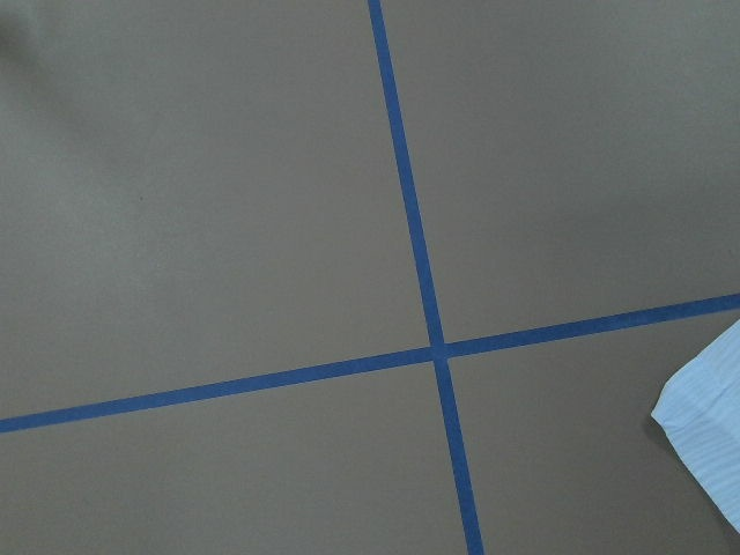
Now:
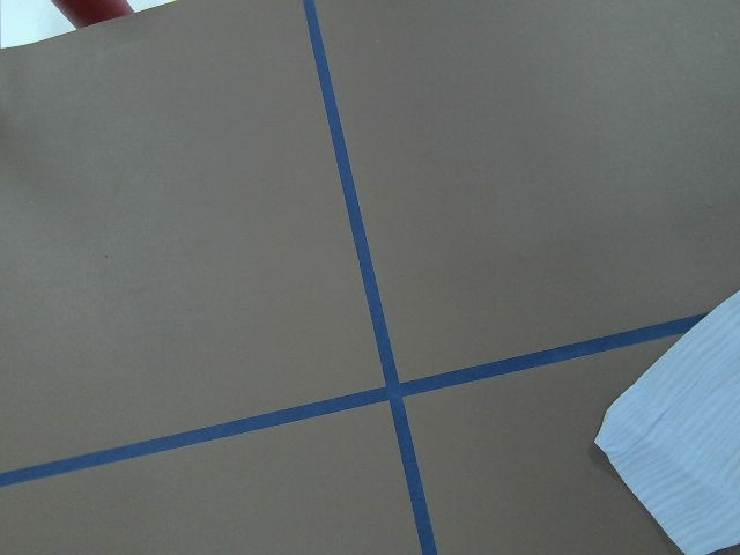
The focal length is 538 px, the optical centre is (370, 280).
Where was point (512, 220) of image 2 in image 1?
[574, 178]
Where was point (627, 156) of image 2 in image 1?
[702, 115]
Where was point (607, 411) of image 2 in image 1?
[666, 383]
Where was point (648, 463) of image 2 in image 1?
[707, 439]
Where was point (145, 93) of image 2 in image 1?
[184, 27]
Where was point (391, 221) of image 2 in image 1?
[443, 173]
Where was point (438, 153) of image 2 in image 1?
[497, 103]
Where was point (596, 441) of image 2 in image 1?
[652, 414]
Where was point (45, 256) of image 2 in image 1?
[77, 194]
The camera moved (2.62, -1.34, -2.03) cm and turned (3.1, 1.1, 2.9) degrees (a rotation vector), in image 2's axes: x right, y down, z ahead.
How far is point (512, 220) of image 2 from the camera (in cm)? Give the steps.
In image 1: (574, 178)
Lens distortion: small
Without the rotation = (574, 178) rotated by (-3.1, -1.1, -2.9) degrees = (556, 199)
Disparity in x = 556 - 512 = 44 px
Pixels from centre = 556 - 370 = 186 px
Depth = (focal length * move right - pixels from centre * move ahead) / disparity = (538 * 2.62 - 186 * (-2.03)) / 44 = (1409.56 - (-377.58)) / 44 = 1787.14 / 44 = 40.6 cm
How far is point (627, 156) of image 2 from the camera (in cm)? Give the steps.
In image 1: (702, 115)
Lens distortion: small
Without the rotation = (702, 115) rotated by (-3.1, -1.1, -2.9) degrees = (675, 132)
Disparity in x = 675 - 627 = 48 px
Pixels from centre = 675 - 370 = 305 px
Depth = (focal length * move right - pixels from centre * move ahead) / disparity = (538 * 2.62 - 305 * (-2.03)) / 48 = (1409.56 - (-619.15)) / 48 = 2028.71 / 48 = 42.3 cm
